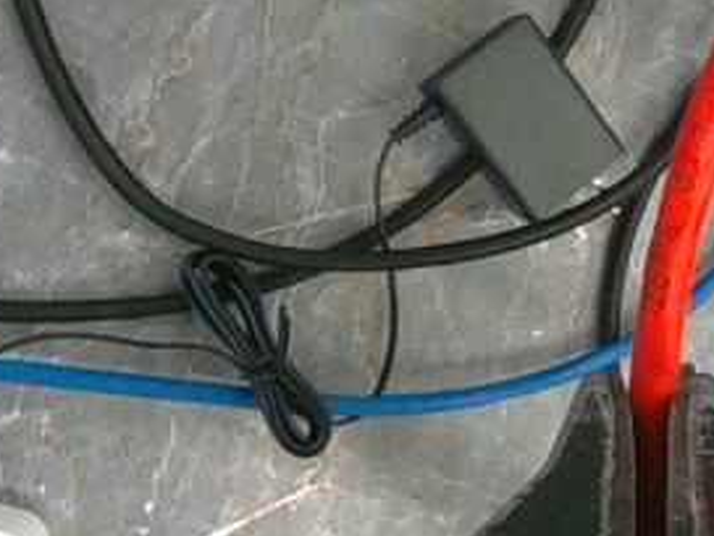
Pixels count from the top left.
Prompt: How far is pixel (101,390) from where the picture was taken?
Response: roughly 13.1 inches

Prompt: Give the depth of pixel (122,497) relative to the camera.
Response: roughly 14.0 inches

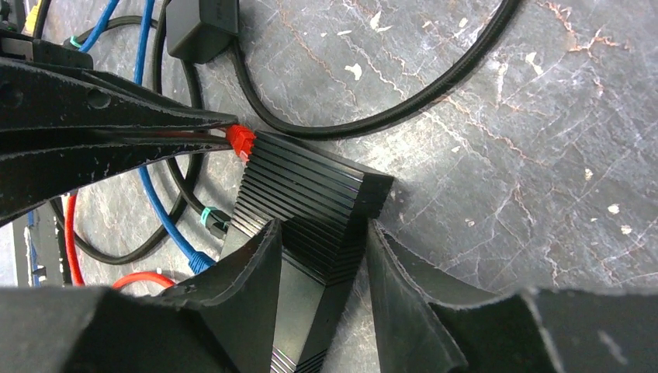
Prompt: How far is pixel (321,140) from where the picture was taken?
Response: roughly 6.9 inches

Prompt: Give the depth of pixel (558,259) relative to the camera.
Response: roughly 4.6 inches

